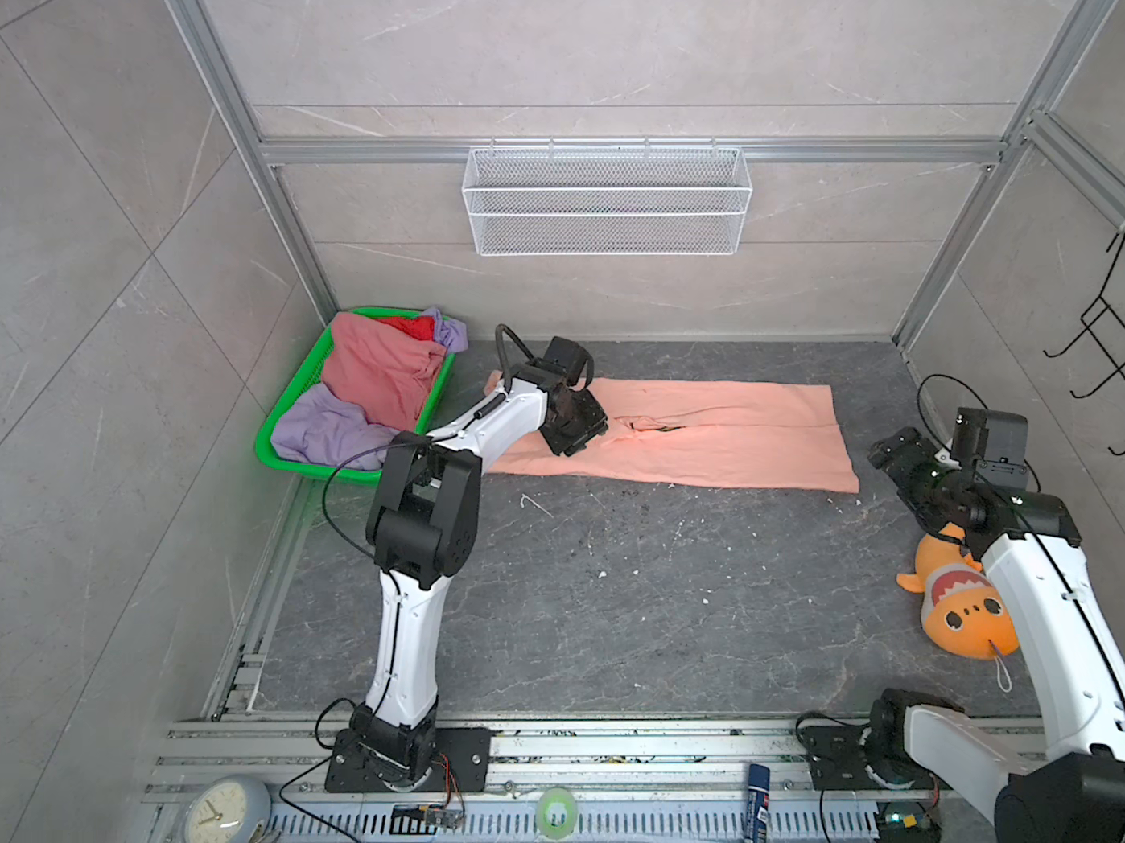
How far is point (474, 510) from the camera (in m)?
0.588
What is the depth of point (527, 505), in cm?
98.8
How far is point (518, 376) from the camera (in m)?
0.747
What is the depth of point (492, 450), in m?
0.638
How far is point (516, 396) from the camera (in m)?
0.699
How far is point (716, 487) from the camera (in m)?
1.009
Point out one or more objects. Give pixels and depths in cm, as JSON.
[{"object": "red t-shirt", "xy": [423, 327], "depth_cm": 107.7}, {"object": "dusty rose t-shirt", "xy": [388, 372], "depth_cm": 107.0}]
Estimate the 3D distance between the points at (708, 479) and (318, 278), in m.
0.814
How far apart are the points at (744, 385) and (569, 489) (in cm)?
40.6
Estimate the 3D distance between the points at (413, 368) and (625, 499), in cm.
43.3
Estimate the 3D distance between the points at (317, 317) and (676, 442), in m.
0.752
